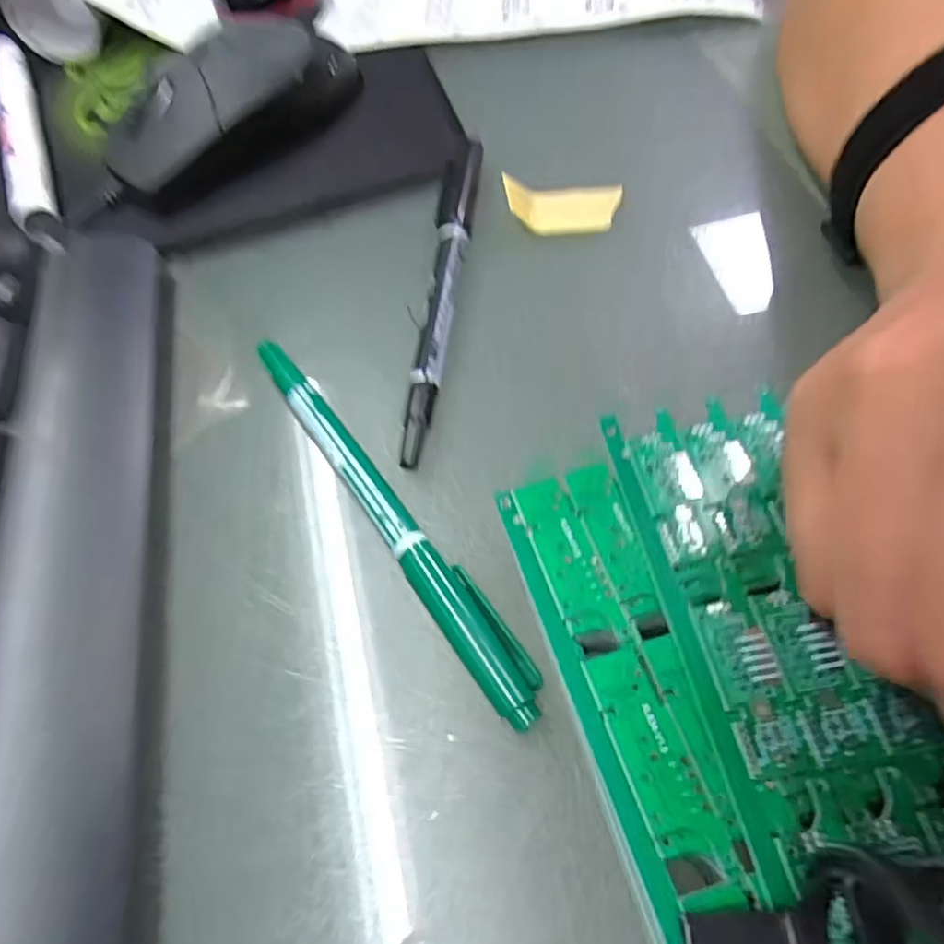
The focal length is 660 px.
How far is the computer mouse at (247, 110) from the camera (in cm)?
26.7
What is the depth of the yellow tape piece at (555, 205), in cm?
23.8
